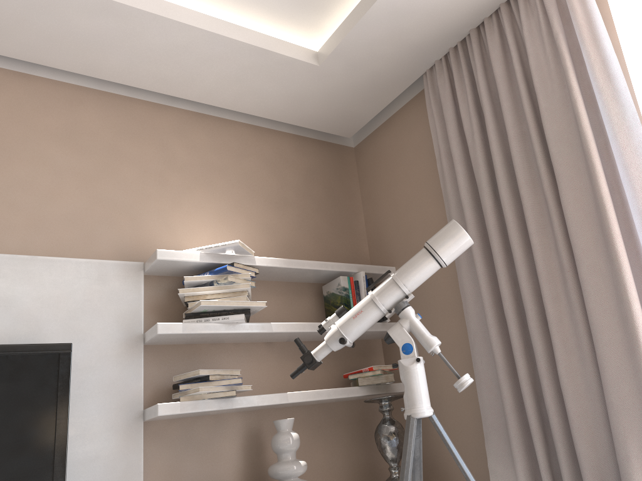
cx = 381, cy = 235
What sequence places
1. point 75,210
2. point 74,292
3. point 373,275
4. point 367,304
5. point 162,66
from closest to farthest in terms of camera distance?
point 367,304 < point 74,292 < point 75,210 < point 162,66 < point 373,275

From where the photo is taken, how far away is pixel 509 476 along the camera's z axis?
7.32 ft

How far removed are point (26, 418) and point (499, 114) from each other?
89.0 inches

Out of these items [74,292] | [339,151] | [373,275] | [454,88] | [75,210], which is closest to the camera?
[74,292]

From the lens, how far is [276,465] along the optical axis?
2379mm

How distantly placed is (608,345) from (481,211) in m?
0.92

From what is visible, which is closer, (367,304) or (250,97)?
(367,304)

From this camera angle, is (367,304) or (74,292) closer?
(367,304)

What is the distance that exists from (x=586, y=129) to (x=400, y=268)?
2.88ft

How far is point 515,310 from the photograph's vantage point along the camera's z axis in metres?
2.28

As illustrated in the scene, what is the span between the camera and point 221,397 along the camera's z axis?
2.32 metres

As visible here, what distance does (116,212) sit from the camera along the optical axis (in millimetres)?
2592

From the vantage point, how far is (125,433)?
225 centimetres

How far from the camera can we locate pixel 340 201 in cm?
343

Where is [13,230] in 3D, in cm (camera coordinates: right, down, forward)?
(-154, -2, 231)

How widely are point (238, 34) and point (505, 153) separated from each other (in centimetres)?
135

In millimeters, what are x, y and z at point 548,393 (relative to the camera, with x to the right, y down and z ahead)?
(623, 595, 2066)

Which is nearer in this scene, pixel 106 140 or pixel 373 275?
pixel 106 140

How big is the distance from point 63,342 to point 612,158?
7.52 ft

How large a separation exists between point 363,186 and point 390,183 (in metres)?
0.28

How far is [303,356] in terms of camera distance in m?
2.00

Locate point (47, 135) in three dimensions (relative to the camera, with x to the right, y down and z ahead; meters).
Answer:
(-1.53, -0.46, 2.53)

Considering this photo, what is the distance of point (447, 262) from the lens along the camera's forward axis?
200 cm
